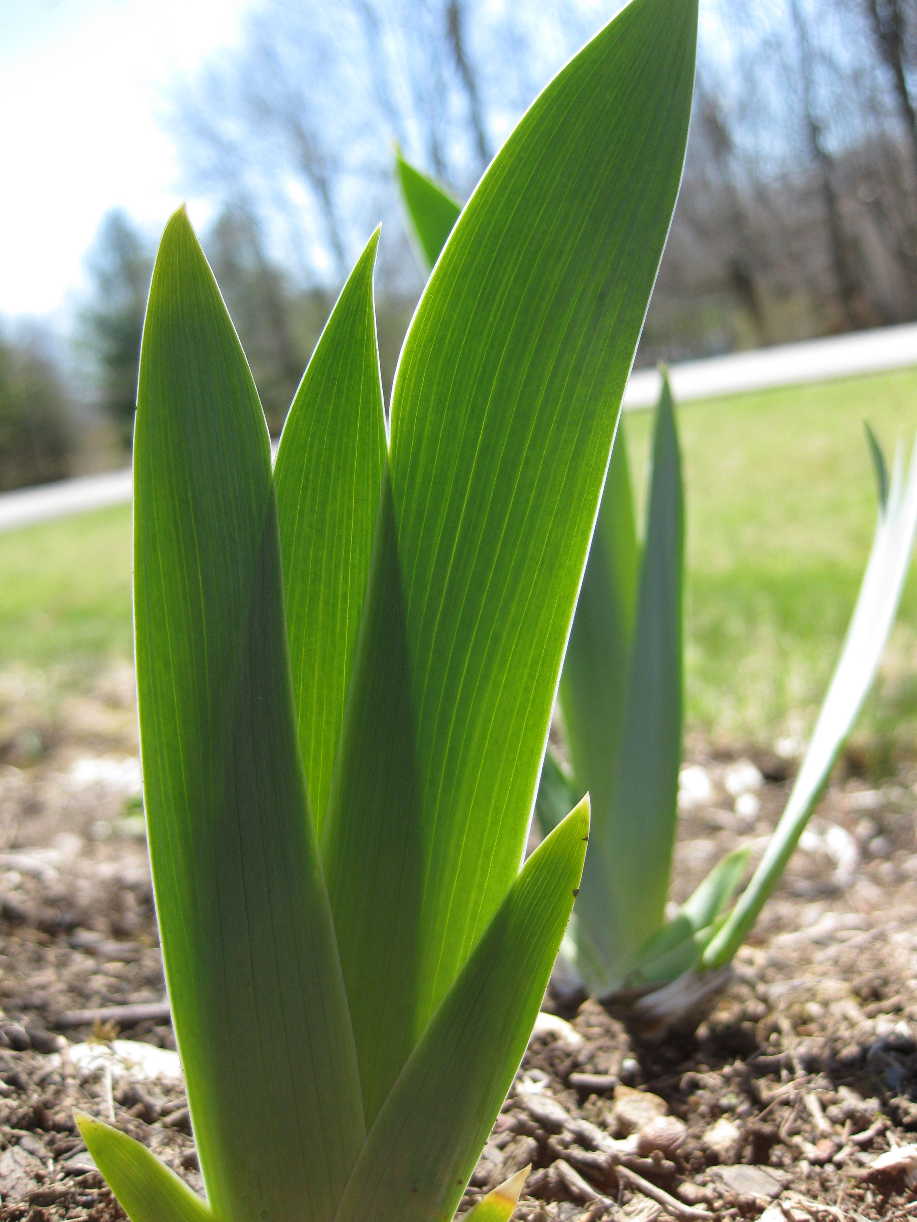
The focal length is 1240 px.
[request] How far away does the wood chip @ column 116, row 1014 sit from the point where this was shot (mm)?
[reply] About 350 millimetres from the camera.
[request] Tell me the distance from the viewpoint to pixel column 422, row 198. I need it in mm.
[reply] That's 293 millimetres.
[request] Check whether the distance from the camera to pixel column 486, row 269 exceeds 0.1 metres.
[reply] Yes.
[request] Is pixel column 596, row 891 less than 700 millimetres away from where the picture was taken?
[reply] Yes.
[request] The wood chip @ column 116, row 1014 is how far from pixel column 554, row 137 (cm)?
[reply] I get 26.3 centimetres.
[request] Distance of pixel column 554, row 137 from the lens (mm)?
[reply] Roughly 222 millimetres.
